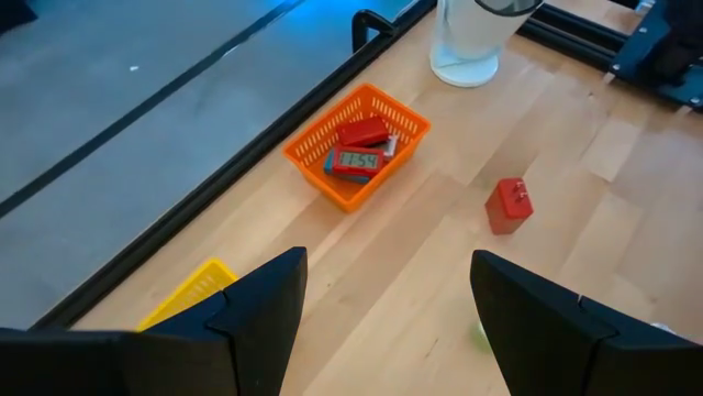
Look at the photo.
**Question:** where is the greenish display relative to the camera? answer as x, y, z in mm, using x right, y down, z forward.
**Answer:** (6, -52, 444)

